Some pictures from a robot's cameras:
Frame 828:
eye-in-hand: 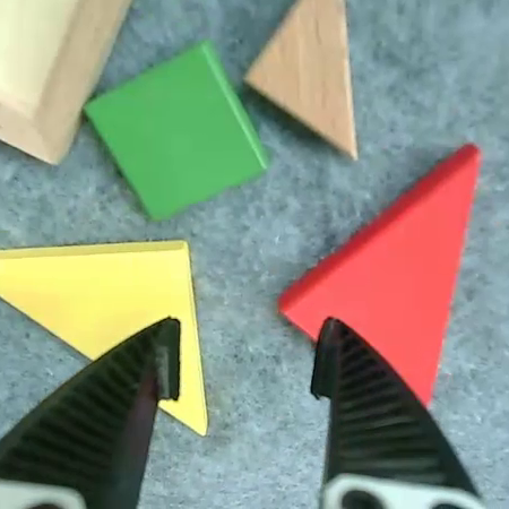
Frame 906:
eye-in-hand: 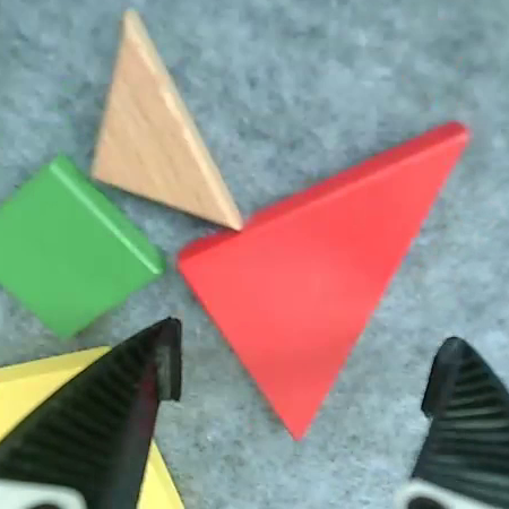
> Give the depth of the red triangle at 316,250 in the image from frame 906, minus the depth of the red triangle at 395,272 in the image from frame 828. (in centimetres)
-2.9 centimetres
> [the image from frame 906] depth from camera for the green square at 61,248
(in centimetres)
Roughly 11.9 centimetres
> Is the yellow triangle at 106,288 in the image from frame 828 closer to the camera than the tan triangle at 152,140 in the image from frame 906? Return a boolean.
False
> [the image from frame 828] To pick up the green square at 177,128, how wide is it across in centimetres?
Roughly 3.5 centimetres
